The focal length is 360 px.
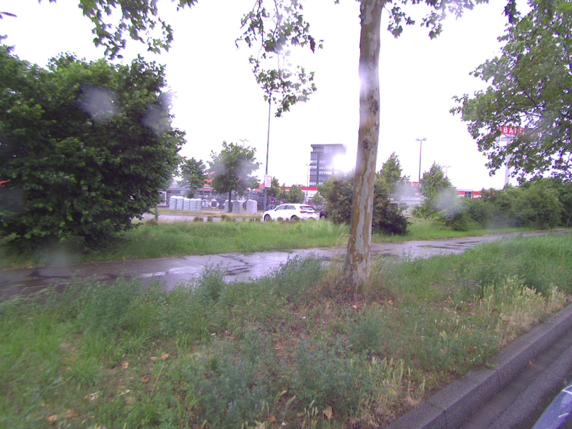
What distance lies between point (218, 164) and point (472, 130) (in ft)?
84.6

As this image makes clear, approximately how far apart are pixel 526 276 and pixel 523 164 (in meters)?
12.2

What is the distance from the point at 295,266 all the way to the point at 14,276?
5125 mm

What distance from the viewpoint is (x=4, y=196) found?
27.3ft

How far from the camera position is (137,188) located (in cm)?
1067

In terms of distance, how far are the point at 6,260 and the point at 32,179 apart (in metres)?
1.75

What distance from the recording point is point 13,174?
24.9 ft

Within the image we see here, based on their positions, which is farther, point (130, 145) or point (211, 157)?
point (211, 157)

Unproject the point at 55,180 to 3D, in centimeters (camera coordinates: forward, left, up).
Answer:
(762, 487, 70)

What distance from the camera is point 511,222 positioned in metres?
30.7

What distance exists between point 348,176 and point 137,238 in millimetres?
10969

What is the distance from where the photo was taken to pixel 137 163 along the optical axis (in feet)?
28.4

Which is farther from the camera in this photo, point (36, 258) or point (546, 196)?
point (546, 196)

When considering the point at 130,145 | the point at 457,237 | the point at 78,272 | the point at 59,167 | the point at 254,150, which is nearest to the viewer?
the point at 78,272

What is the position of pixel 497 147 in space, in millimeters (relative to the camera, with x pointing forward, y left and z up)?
(17538, -10111, 3084)

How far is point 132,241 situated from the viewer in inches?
407

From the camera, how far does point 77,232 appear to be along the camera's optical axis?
29.1ft

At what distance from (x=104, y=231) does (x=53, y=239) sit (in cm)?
133

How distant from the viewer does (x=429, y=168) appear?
124 ft

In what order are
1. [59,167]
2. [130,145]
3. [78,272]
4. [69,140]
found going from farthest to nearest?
[130,145] → [59,167] → [69,140] → [78,272]

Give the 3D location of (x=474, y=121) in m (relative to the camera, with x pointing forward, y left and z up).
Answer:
(14.74, -7.59, 3.61)

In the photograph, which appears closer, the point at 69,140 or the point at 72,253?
the point at 69,140

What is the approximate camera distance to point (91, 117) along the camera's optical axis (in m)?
8.14
